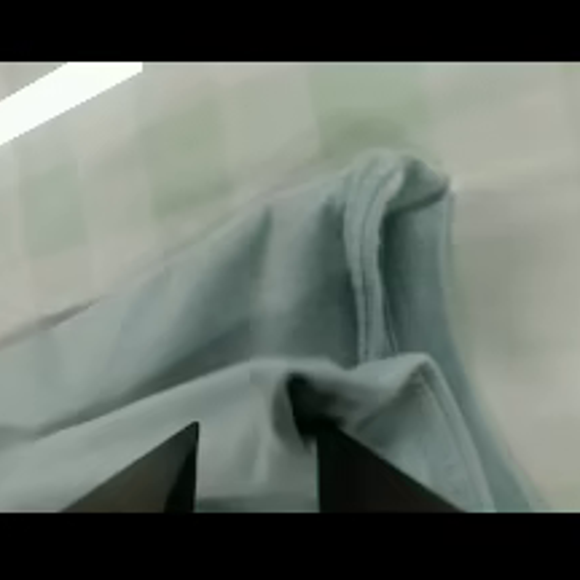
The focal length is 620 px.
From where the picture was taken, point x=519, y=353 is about 197 mm away.
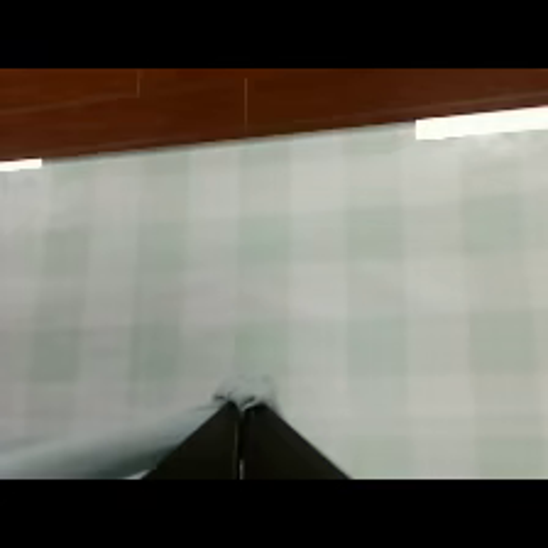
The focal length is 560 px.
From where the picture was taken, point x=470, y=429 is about 357 mm away.
